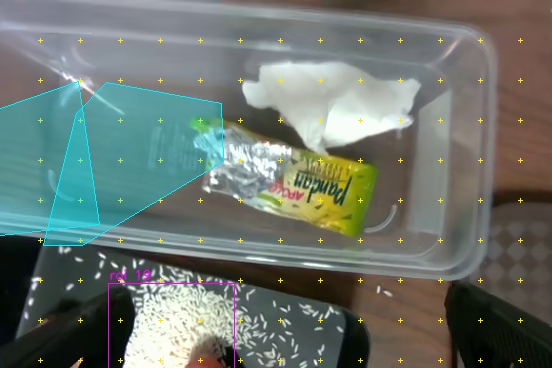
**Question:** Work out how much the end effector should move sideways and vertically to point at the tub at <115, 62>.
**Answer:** 0.137m to the left, 0.045m up.

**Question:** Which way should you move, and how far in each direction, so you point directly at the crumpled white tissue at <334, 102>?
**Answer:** 0.028m to the right, 0.026m up.

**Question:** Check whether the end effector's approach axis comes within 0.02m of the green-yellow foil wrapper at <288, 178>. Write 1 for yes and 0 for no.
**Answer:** 0

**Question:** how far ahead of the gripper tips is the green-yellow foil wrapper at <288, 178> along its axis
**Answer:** About 0.153m.

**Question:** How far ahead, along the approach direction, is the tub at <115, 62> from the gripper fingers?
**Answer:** About 0.202m.

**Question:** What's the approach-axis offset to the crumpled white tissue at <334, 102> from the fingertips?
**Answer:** About 0.144m.

